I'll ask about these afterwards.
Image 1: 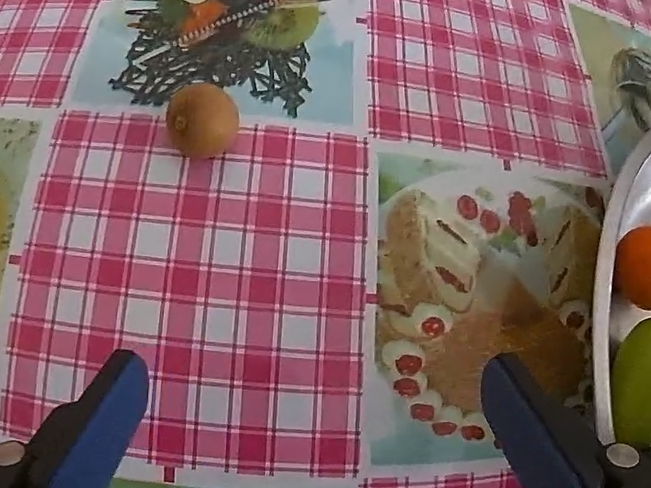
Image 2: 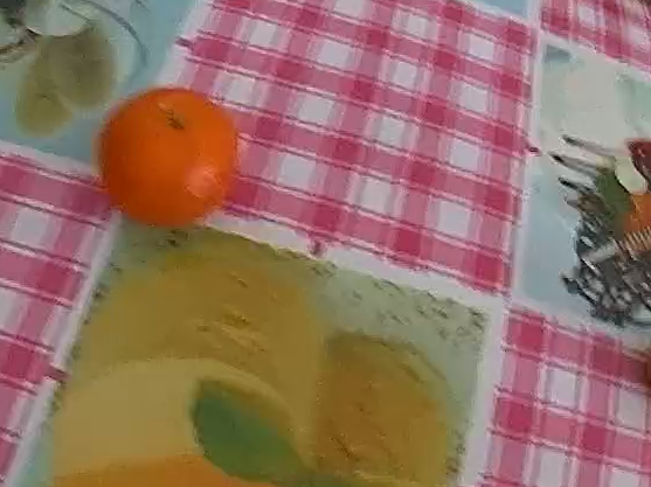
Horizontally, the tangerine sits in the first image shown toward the right.
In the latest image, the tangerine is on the left.
